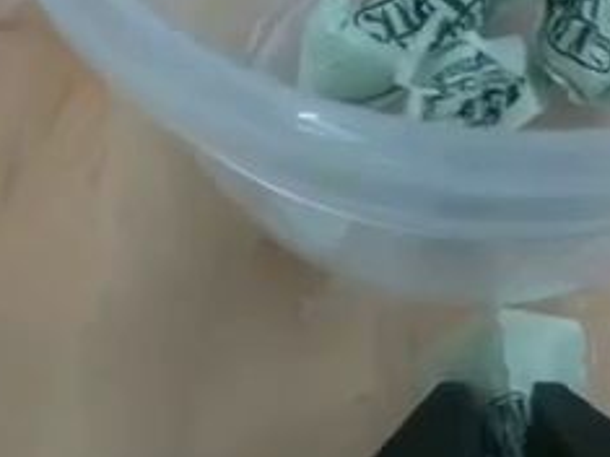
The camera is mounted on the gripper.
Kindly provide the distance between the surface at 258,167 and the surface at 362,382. 4.3 cm
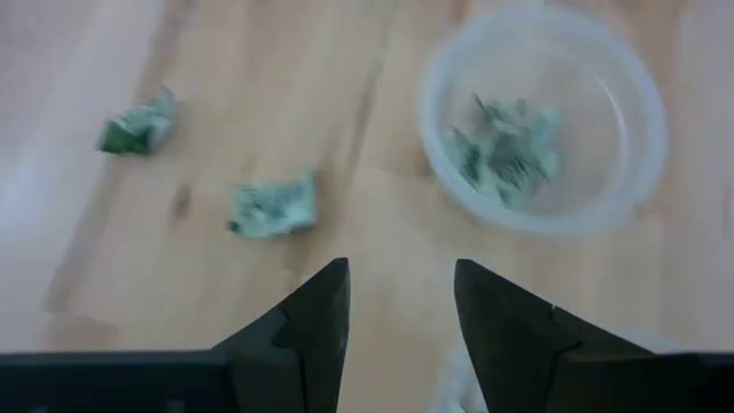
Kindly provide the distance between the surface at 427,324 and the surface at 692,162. 20.1 cm
